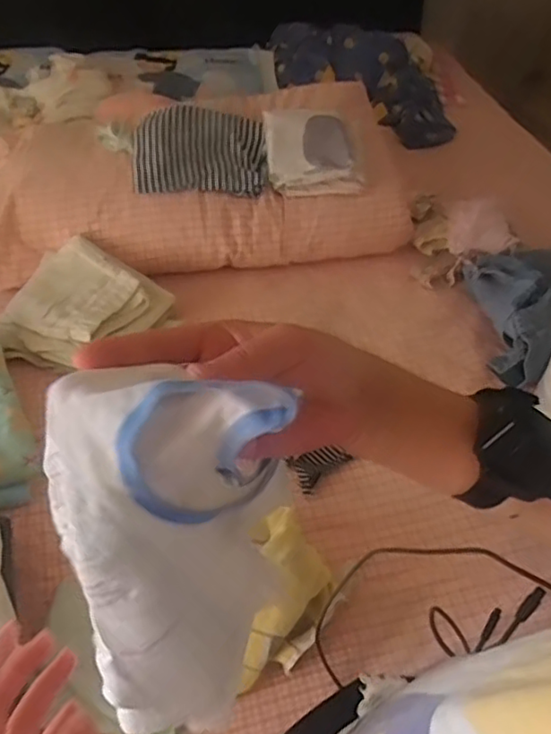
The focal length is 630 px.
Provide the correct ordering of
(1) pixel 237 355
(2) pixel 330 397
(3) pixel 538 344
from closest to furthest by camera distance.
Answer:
1. (1) pixel 237 355
2. (2) pixel 330 397
3. (3) pixel 538 344

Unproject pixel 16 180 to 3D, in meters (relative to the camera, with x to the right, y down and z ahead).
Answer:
(-0.492, -0.355, 1.194)

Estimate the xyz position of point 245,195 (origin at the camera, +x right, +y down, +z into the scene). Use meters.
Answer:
(-0.060, -0.337, 1.240)

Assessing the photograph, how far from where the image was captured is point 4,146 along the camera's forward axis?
4.603 feet

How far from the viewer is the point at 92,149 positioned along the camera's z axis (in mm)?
1261

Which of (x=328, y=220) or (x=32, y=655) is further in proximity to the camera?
(x=328, y=220)

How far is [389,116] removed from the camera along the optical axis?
1727 mm

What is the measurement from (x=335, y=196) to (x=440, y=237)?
0.267 meters

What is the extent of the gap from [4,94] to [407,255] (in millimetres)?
1087

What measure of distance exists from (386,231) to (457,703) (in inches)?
45.48

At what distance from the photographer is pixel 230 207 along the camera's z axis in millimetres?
1226

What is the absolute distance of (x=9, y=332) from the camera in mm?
1107

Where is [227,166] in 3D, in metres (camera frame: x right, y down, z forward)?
(-0.096, -0.395, 1.245)

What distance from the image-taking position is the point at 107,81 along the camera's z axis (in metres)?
1.594

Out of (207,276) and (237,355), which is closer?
(237,355)

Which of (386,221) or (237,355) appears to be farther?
(386,221)

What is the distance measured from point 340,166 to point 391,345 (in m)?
0.371

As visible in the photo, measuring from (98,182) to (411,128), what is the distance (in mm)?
918

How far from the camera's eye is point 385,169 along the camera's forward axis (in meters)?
1.382

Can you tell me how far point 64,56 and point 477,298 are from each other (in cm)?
119.0

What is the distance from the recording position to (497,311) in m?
1.192

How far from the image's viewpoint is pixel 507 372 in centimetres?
112.5

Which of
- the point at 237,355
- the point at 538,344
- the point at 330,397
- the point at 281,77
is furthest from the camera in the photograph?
the point at 281,77
